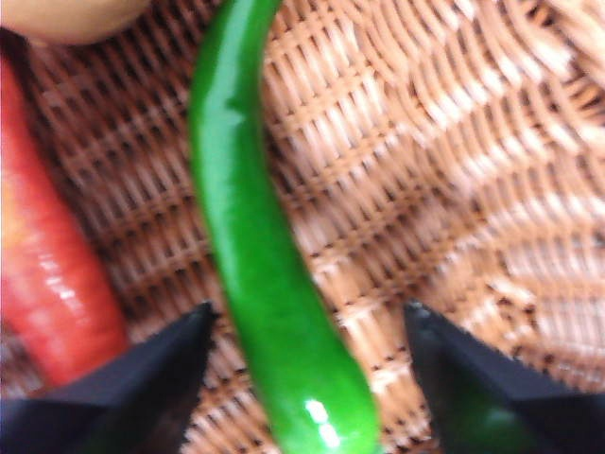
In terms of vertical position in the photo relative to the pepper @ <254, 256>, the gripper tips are further down.
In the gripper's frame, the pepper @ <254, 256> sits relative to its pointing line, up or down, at 23 mm up.
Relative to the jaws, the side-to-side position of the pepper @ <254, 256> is 16 mm to the left.
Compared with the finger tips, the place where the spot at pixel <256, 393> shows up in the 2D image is lower.
